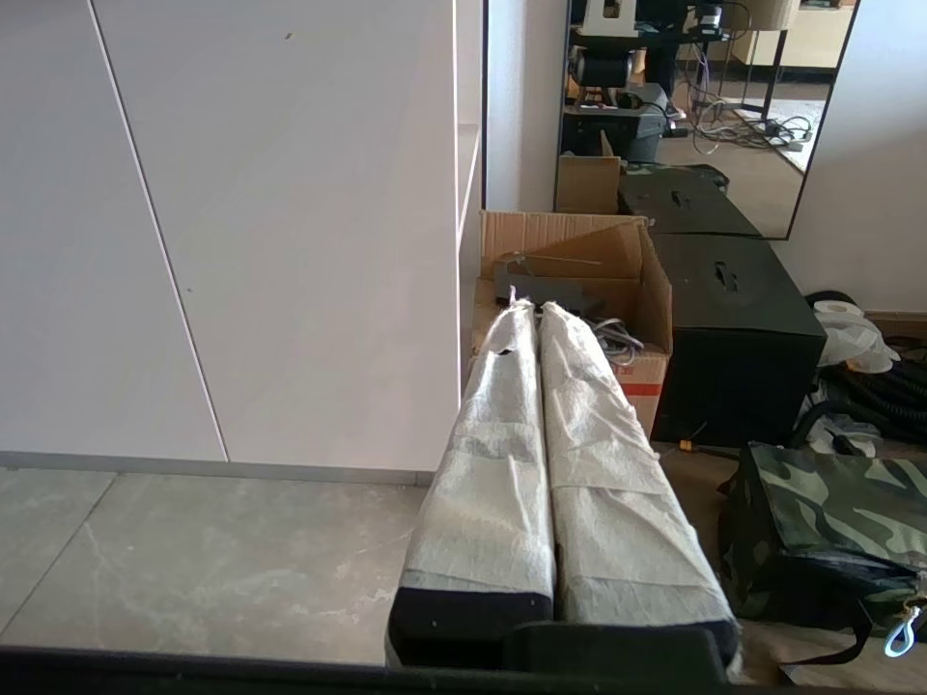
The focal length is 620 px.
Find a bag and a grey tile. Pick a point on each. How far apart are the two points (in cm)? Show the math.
Bag: pixel (872, 546), depth ≈ 76.2 cm
Grey tile: pixel (215, 566), depth ≈ 92.8 cm
Gap in the image plane ≈ 88.2 cm
Depth gap = 92.8 − 76.2 = 16.6 cm
Straight-line distance = √(gap in the image plane² + depth gap²) = √(88.2² + 16.6²) = 89.7 cm
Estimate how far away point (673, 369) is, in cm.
105.7
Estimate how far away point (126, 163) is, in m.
0.691
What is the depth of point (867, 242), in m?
1.345
